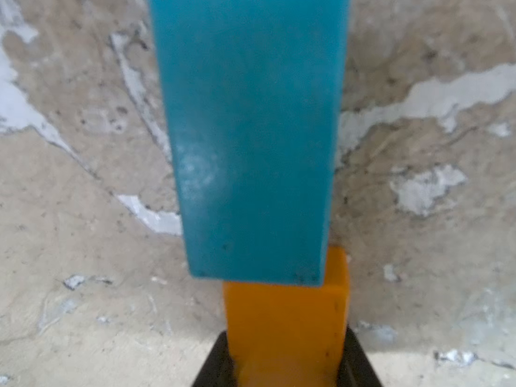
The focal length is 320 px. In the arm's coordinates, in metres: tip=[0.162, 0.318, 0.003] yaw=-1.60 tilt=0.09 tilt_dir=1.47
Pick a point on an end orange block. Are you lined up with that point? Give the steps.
End orange block: at (285, 309)
Spot straight below the gripper: (284, 346)
Error right in the picture ≈ 0.001 m
Error up in the picture ≈ 0.028 m
Picture right, in the arm's axes = (cos(yaw), sin(yaw)) = (cos(-1.60), sin(-1.60)) = (-0.029, -1.000)
Picture up, in the arm's axes = (-sin(yaw), cos(yaw)) = (1.000, -0.029)
Move = error right * picture right + error up * picture up = 0.001 * (-0.029, -1.000) + 0.028 * (1.000, -0.029) = (0.028, -0.002) m
Target = tip + move = (0.162, 0.318) + (0.028, -0.002) = (0.190, 0.316) m
Length of the move = sqrt(0.028^2 + (-0.002)^2) = 0.028 m
Lined up (within 0.02 m)? 0.028 >= 0.02, so no
